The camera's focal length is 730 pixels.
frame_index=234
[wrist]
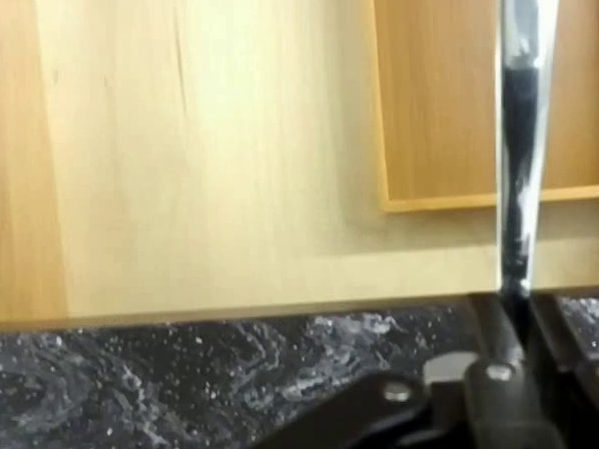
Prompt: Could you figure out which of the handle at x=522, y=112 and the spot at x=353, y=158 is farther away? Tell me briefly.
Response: Farther: the spot at x=353, y=158

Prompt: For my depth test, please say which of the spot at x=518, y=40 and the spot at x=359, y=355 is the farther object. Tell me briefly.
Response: My answer is the spot at x=359, y=355.

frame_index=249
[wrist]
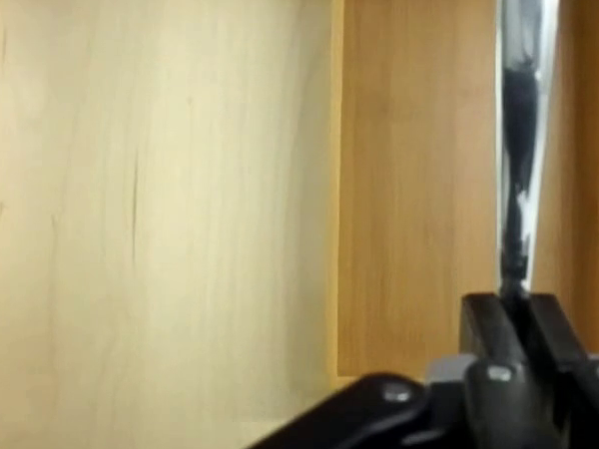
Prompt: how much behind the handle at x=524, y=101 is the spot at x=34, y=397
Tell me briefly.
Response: Looks like 293 millimeters.

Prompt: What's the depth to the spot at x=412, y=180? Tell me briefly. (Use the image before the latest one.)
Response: I'd estimate 437 millimeters.

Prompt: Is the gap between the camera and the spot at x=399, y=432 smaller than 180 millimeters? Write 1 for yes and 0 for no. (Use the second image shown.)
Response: 1

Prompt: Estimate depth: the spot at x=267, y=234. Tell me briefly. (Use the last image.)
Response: Somewhere near 438 millimeters.

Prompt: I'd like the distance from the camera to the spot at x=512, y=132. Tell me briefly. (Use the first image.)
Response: Depth: 148 millimeters.

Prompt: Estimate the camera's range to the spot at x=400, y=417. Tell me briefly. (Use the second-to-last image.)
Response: The depth is 113 millimeters.

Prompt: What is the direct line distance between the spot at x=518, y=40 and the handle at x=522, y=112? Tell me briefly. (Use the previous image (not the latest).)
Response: About 14 millimeters apart.

